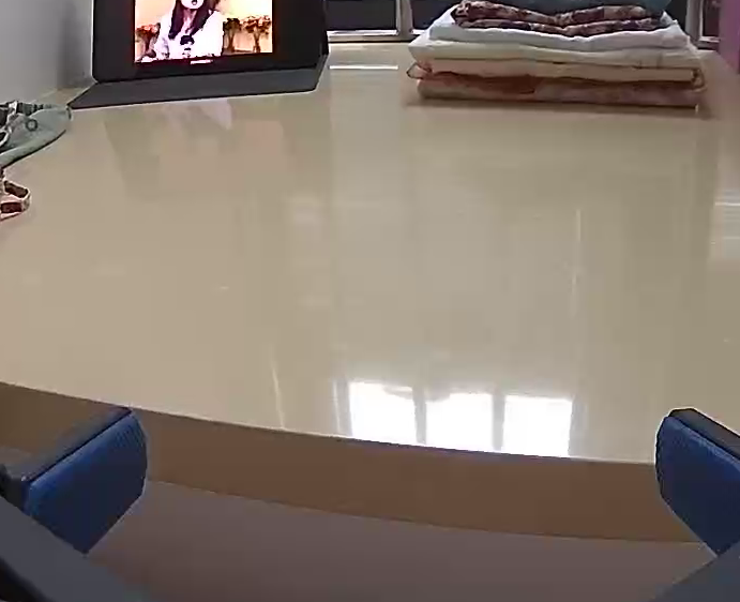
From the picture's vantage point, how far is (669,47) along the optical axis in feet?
2.239

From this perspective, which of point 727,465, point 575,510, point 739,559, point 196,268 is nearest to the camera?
point 739,559

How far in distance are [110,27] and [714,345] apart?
845mm

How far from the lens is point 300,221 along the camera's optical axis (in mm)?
517

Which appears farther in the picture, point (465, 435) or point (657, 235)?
point (657, 235)

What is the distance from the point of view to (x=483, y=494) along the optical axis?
307 mm

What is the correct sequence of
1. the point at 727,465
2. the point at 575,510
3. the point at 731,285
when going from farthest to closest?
1. the point at 731,285
2. the point at 575,510
3. the point at 727,465

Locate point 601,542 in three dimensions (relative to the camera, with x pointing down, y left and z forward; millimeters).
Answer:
(97, -90, 297)

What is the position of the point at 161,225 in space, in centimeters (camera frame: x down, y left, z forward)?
(-5.0, 14.2, 52.8)

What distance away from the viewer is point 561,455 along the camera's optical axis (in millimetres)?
298

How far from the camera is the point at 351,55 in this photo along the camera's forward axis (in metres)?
0.994

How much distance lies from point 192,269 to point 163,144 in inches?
10.77

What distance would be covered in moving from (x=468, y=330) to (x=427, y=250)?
0.091 m

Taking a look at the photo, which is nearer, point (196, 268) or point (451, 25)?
point (196, 268)

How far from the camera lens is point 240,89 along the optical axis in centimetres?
85.8

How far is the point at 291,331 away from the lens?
0.394 meters

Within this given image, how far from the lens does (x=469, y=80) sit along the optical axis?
745 millimetres

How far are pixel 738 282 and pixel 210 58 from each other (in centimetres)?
71.9

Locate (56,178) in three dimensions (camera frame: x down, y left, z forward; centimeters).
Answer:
(-9.8, 26.5, 62.9)

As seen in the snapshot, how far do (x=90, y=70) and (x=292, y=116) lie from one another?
42.6 cm

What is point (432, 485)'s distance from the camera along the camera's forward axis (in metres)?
0.312

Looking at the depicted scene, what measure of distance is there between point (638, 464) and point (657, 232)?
0.219 m

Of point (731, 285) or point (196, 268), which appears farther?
point (196, 268)
